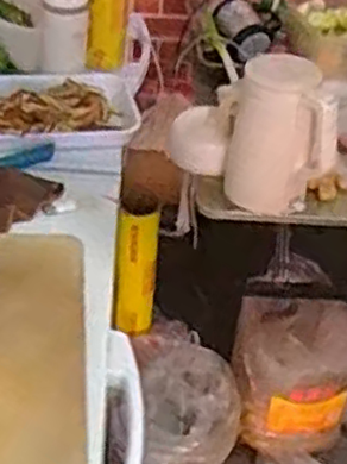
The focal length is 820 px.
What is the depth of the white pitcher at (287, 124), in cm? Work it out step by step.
Edges: (278, 52), (278, 216)
True span ≈ 29.6 cm
Span in the image = 216 - 52 = 164 px
Distance from the camera = focal length * true span / span in the image = 820 * 29.6 / 164 = 148.0 cm
